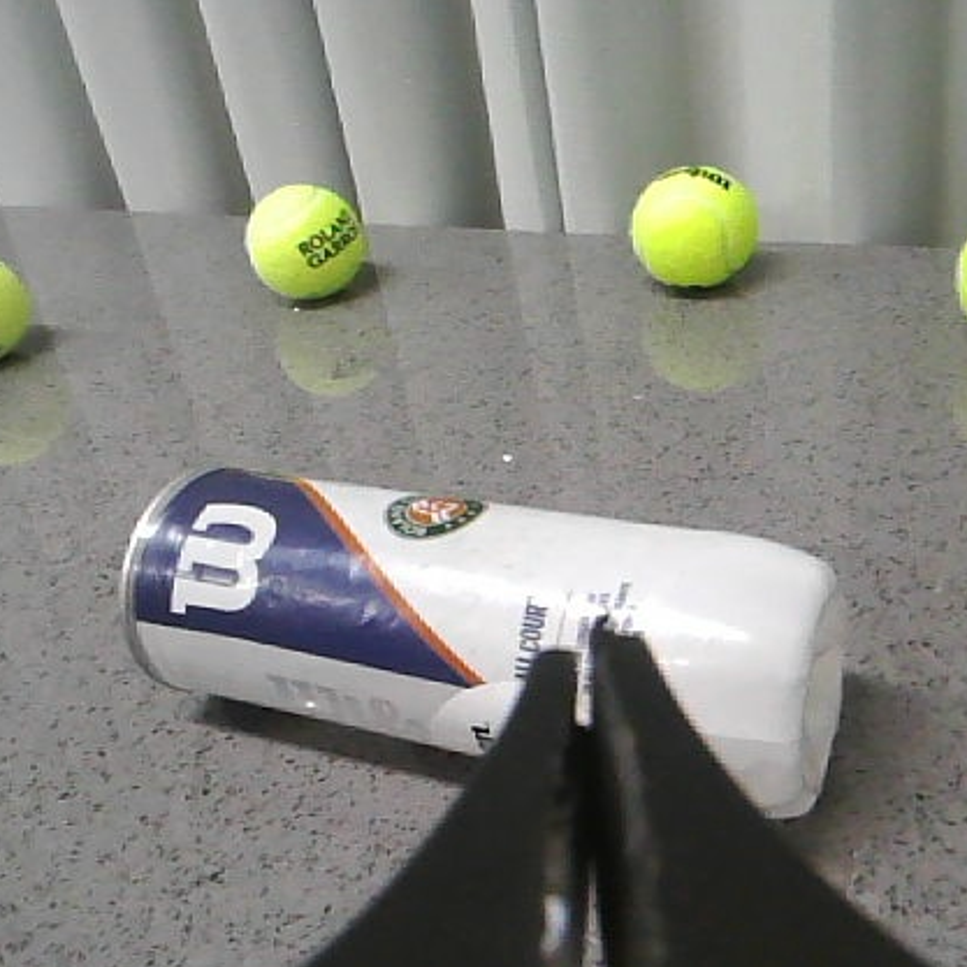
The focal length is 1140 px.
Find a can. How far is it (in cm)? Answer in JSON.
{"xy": [374, 608], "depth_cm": 31.8}
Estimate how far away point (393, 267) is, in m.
0.734
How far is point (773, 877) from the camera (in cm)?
7.3
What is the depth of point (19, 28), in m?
0.863
